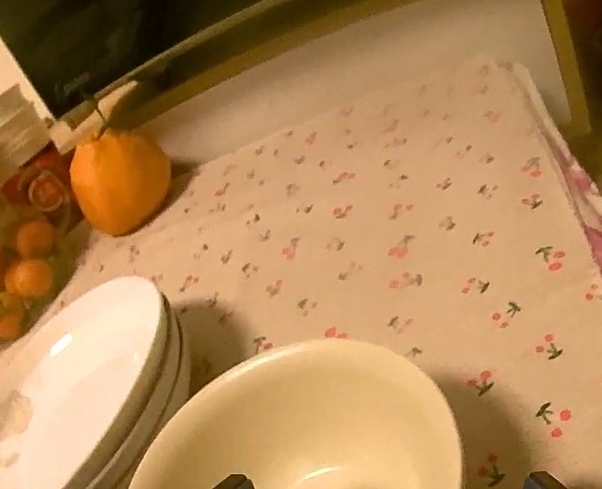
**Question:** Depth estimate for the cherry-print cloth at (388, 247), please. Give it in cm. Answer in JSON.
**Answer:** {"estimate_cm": 31.0}

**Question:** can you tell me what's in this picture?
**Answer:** a table covered with a cherry-print cloth, with an empty cream bowl, a stack of white dishes, some citrus fruit and a dark screen-like panel at the back.

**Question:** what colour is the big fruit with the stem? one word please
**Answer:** orange

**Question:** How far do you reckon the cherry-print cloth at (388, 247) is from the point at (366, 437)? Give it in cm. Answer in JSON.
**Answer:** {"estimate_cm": 14.5}

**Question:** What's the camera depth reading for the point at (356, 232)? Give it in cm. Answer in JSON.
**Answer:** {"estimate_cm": 33.5}

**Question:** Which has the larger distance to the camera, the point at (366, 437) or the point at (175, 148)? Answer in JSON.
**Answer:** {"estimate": "point at (175, 148)"}

